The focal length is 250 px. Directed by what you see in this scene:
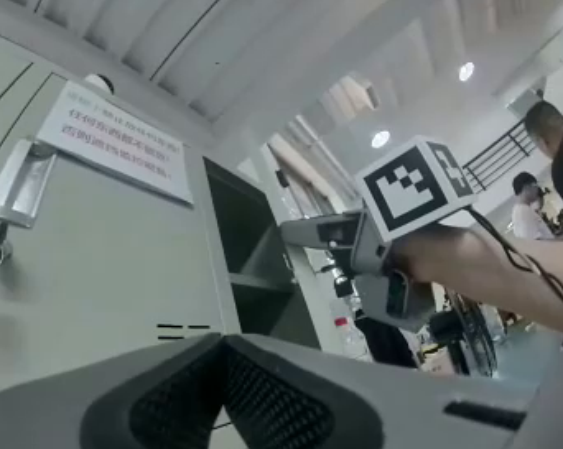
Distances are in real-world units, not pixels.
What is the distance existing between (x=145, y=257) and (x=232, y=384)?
0.18 m

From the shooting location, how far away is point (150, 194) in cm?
27.8

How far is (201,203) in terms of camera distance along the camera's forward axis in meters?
0.36

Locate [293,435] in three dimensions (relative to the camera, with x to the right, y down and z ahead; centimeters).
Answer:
(0.7, 6.8, 6.9)

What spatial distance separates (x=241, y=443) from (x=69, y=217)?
0.27 metres

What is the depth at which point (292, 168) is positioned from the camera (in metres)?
4.92

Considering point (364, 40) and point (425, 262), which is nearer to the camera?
point (425, 262)

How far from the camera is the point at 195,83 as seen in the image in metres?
1.30

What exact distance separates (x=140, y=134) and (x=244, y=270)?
469 mm

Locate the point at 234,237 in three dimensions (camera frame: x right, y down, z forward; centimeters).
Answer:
(-13.1, 3.8, 69.6)

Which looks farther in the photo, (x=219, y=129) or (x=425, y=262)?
(x=219, y=129)

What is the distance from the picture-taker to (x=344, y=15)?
3.742ft

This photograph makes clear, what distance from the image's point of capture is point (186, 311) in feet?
0.78

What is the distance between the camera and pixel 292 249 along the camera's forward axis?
306 millimetres

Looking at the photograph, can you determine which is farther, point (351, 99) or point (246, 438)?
point (351, 99)

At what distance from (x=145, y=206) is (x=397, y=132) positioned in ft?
19.19

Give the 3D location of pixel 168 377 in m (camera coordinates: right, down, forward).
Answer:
(-0.033, 0.049, 0.066)

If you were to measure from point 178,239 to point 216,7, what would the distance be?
134.8 centimetres

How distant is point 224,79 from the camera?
135.1 centimetres

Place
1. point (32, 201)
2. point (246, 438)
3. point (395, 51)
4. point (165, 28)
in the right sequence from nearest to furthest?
point (246, 438), point (32, 201), point (165, 28), point (395, 51)

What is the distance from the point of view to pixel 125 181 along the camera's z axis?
25.3 cm

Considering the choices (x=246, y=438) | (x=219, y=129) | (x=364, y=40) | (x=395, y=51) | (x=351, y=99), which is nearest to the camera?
(x=246, y=438)

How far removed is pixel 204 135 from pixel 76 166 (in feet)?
4.39
